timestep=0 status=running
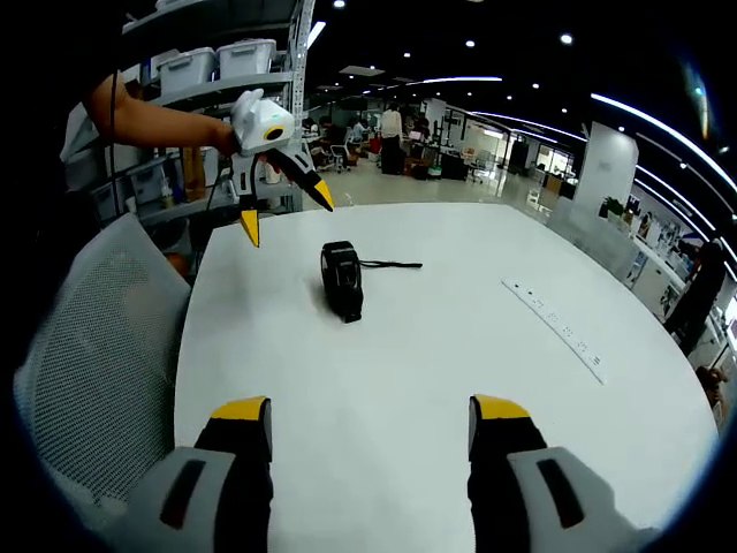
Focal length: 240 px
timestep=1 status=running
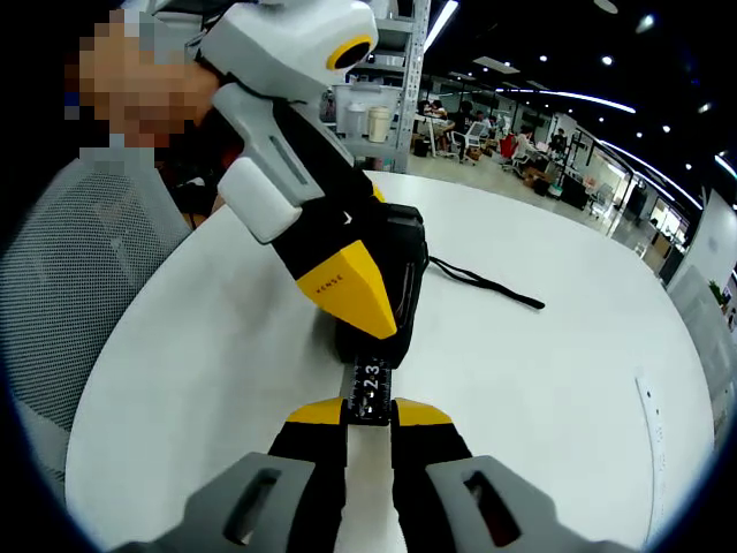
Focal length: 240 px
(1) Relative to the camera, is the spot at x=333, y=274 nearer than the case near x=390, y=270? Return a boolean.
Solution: true
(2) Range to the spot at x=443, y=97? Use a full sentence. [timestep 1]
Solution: Relative to the camera, the spot at x=443, y=97 sits at a depth of 161.7 in.
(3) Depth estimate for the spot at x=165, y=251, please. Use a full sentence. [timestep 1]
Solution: The spot at x=165, y=251 sits 9.2 in from the camera.
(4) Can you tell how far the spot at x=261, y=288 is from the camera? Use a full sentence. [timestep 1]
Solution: The depth of the spot at x=261, y=288 is 7.9 in.
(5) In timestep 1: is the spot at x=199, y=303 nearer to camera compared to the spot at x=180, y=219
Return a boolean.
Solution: true
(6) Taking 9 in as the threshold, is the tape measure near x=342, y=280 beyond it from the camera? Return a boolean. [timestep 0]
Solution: true
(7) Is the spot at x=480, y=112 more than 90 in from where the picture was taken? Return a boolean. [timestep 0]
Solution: true
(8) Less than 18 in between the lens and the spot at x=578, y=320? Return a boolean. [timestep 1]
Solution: true
